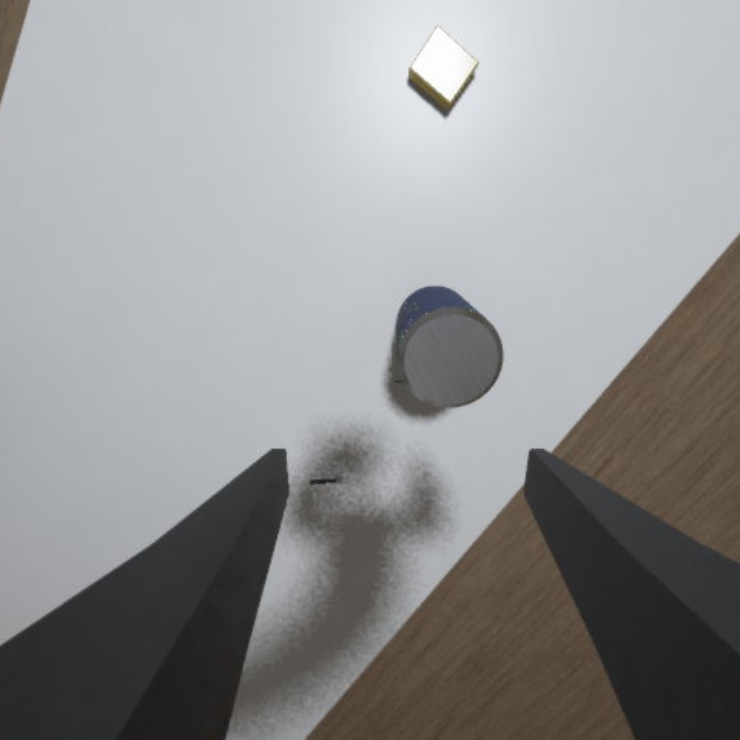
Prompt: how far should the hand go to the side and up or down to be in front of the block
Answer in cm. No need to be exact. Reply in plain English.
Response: 4 centimeters to the right and 18 centimeters up in the gripper frame.

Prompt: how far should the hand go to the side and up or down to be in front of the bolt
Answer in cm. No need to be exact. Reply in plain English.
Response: 6 centimeters to the left and 17 centimeters down in the gripper frame.

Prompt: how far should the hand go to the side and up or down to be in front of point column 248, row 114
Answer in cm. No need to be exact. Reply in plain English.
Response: 11 centimeters to the left and 15 centimeters up in the gripper frame.

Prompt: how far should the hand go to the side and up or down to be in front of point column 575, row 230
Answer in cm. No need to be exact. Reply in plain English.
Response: 16 centimeters to the right and 7 centimeters up in the gripper frame.

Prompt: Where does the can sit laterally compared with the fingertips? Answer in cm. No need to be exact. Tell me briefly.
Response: Just about 3 centimeters to the right.

